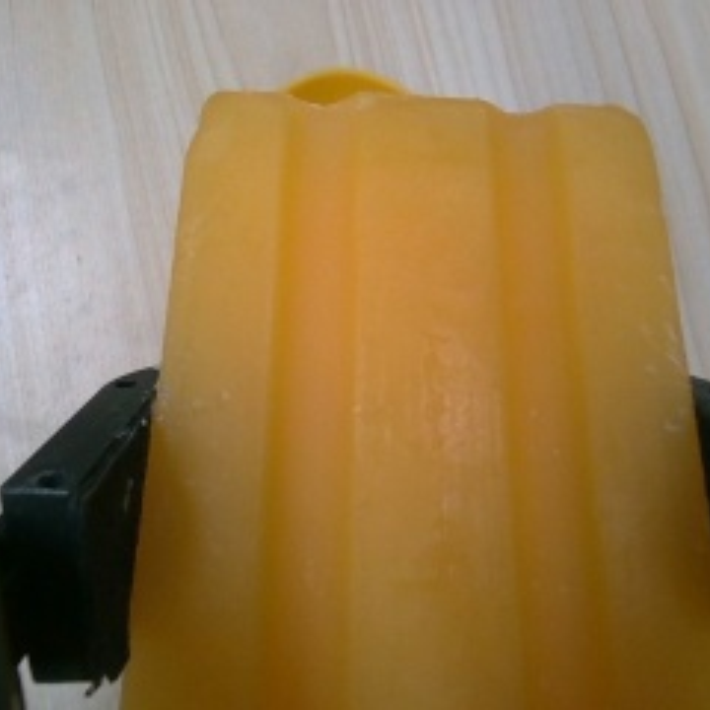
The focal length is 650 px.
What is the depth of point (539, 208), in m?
0.084
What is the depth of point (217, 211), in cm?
8.3
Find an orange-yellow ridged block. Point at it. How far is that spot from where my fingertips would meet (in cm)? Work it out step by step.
Where the fingertips would meet: pixel (398, 392), depth: about 11.2 cm
Orange-yellow ridged block: pixel (430, 545), depth: about 7.2 cm
Ahead = object depth - fingertip depth = 7.2 - 11.2 = -4.0 cm
Right of the fingertips: about 0.0 cm
Down from the fingertips: about 1.5 cm
Distance = sqrt(ahead^2 + right^2 + down^2) = sqrt((-4.0)^2 + 0.0^2 + 1.5^2) = 4.3 cm
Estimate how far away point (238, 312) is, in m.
0.079
